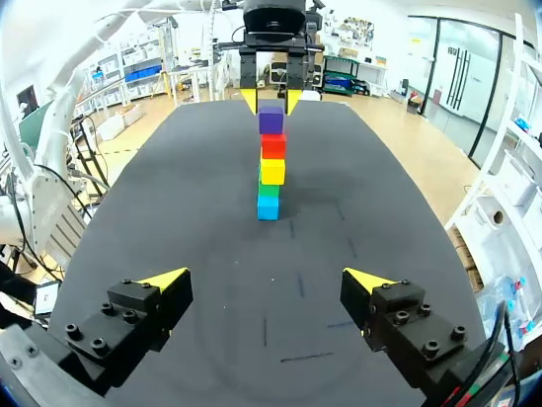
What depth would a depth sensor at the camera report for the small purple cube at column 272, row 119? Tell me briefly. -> The camera is 245 millimeters from the small purple cube at column 272, row 119.
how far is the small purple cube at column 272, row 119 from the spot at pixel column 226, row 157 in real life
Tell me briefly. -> Approximately 215 millimeters.
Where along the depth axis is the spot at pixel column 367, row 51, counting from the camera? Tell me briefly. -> 3503 millimeters, roughly.
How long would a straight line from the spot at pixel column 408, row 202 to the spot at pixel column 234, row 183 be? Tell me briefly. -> Estimated: 339 millimeters.
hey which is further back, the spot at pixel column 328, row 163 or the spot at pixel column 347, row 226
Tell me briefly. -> Probably the spot at pixel column 328, row 163.
